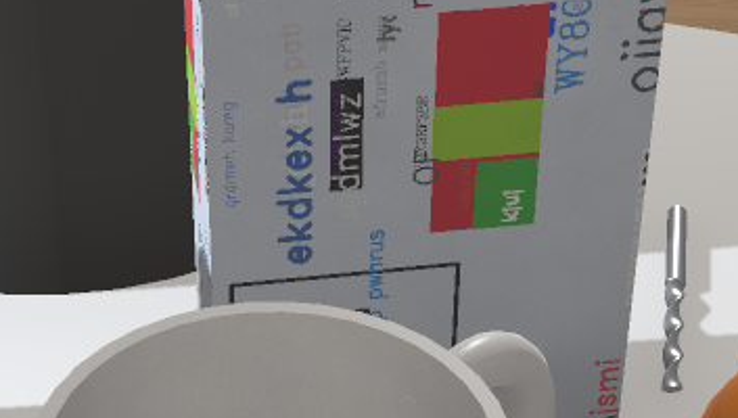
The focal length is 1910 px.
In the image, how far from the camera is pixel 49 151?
1.469 ft

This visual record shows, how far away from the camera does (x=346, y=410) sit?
34.0 cm

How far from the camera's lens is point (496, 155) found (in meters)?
0.38

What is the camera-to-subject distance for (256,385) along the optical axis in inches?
13.36

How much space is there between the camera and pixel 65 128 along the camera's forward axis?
0.45 meters

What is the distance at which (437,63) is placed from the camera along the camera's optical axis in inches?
14.49

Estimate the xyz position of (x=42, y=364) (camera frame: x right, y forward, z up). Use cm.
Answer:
(-7.7, 44.9, -3.7)

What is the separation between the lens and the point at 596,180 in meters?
0.39

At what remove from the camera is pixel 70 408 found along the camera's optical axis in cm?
31.2

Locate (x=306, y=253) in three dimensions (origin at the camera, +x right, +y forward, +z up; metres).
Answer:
(-0.013, 0.387, -0.009)

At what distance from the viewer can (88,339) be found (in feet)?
1.50

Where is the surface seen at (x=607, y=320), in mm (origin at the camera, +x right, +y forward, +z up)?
(50, 411, -24)
